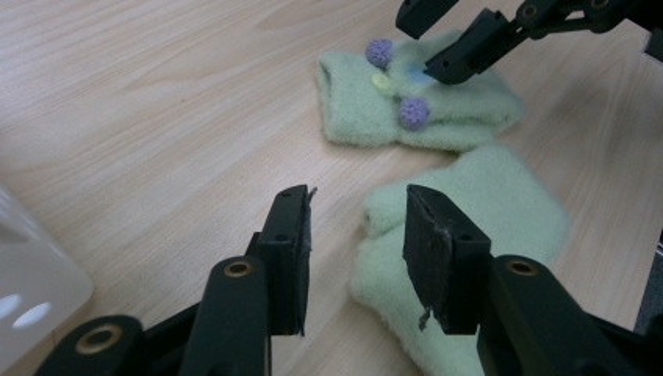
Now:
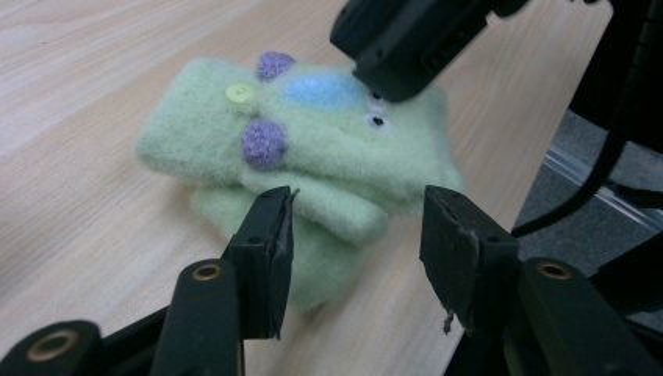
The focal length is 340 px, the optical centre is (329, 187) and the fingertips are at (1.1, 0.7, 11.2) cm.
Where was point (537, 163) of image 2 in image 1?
[652, 246]
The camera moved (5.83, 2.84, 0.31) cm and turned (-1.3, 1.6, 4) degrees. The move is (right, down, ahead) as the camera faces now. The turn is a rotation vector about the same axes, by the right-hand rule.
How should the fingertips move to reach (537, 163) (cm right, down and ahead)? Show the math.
Match in image 1: (652, 246)
Lens distortion: small
With the camera's turn undone = (652, 246) rotated by (1.3, -1.6, -4) degrees = (636, 215)
Parallax in x = 636 - 537 = 99 px
Pixels from centre = 636 - 329 = 307 px
Depth = (focal length * move right - pixels from centre * move ahead) / parallax = (340 * 5.83 - 307 * 0.31) / 99 = (1982.2 - 95.17) / 99 = 1887.03 / 99 = 19.1 cm
Right of the camera = (x - centre x) * depth / focal length = (537 - 329) * 19.1 / 340 = 11.7 cm
Down from the camera = (y - centre y) * depth / focal length = (163 - 187) * 19.1 / 340 = -1.3 cm
Offset = (right, down, depth) - fingertips = (11.7, -1.3, 19.1) - (1.1, 0.7, 11.2) = (10.6, -2.0, 7.9) cm
Between the fingers? no
